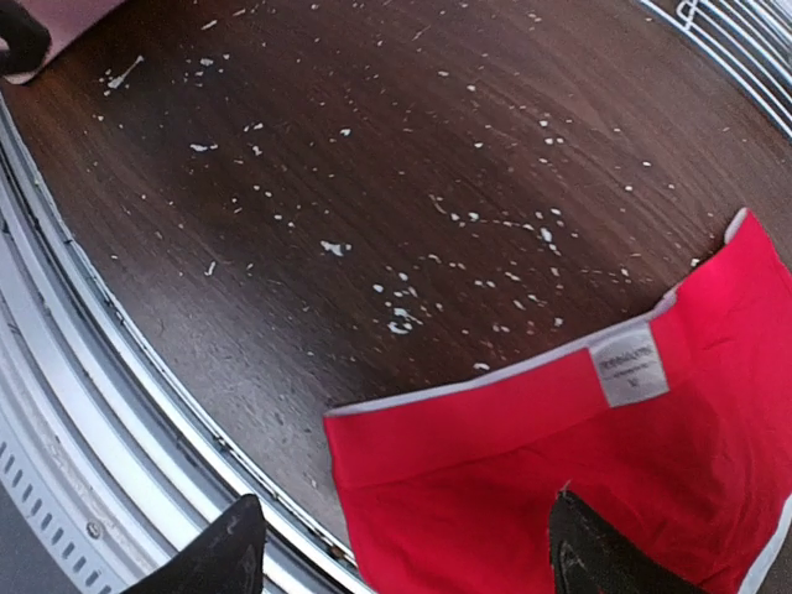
1. Which way should the small grey label at (628, 361) slide to get closer to the centre of the photo, right or left? Format: JSON
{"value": "left"}
2. Is the statement 'the underwear at (658, 415) is to the left of the gripper, as the camera sees it' false or true? Format: JSON
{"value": "false"}
3. After flipping this image so top swaps with bottom, is the underwear at (658, 415) on the right or left? Format: JSON
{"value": "right"}
